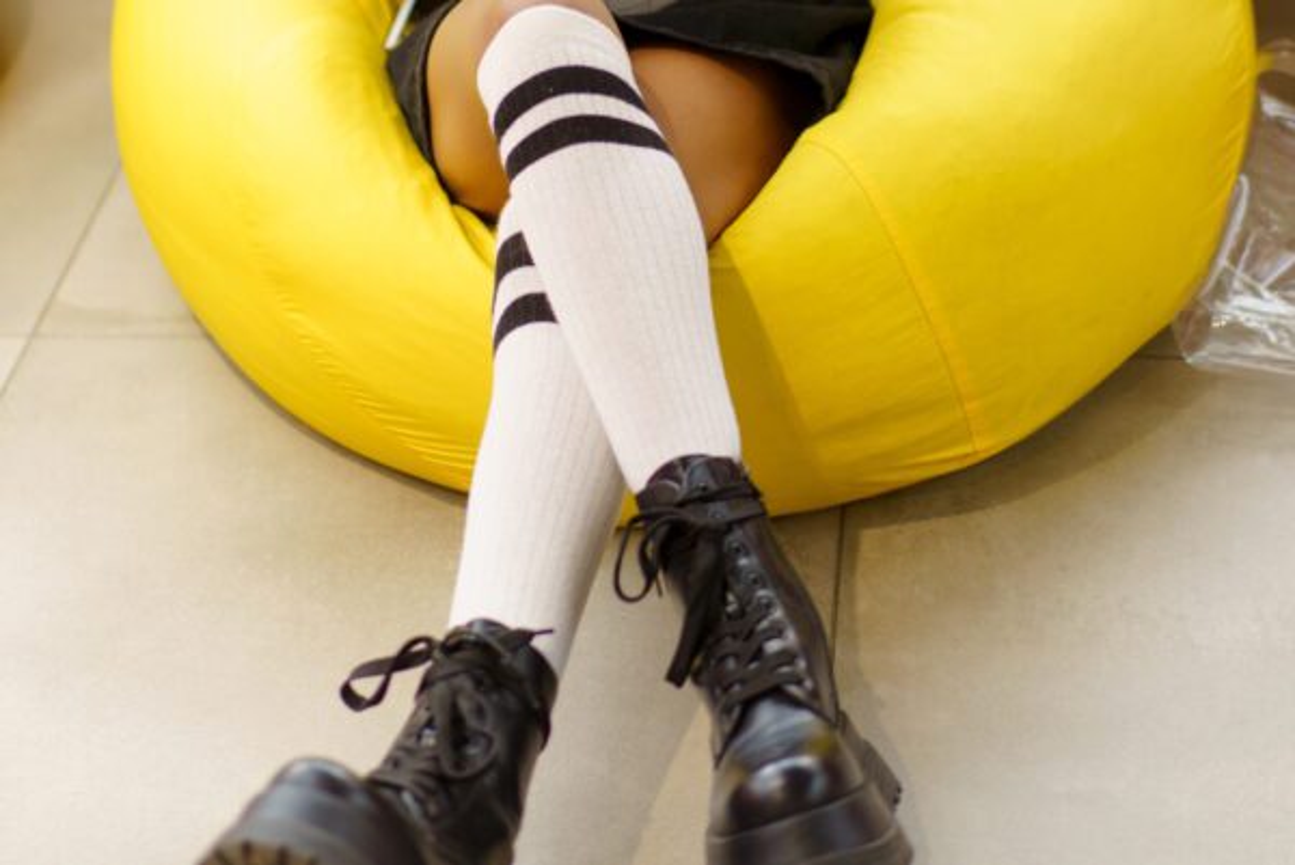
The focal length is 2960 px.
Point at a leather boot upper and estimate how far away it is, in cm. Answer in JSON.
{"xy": [747, 646], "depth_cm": 180.5}
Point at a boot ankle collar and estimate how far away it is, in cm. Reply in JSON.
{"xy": [691, 479], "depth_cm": 181.7}
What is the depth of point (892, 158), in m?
2.014
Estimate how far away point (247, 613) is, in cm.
218.1
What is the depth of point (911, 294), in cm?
202.1
